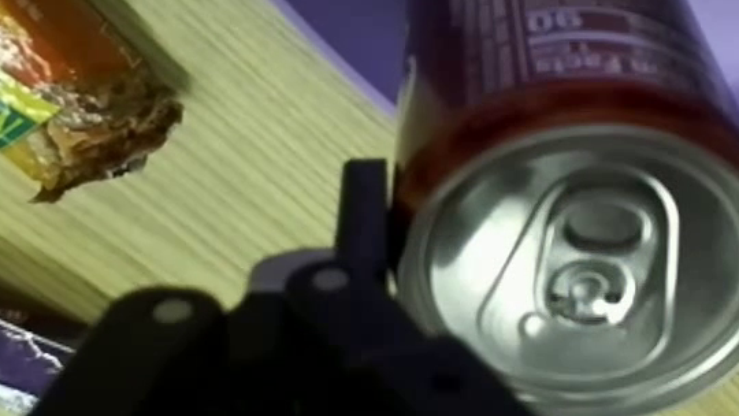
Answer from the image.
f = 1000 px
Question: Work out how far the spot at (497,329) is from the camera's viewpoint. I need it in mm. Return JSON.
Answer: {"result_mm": 145}

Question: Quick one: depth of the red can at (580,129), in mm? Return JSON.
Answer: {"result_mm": 132}

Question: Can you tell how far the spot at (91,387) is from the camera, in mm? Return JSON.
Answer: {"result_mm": 106}

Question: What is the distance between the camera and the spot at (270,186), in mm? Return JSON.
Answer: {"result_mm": 300}

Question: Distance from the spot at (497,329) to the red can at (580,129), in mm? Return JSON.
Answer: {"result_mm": 32}

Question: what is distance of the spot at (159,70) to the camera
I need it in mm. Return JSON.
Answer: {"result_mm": 283}

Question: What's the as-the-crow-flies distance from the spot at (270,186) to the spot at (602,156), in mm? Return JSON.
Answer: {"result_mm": 177}

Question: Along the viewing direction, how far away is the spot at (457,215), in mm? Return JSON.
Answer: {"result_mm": 138}

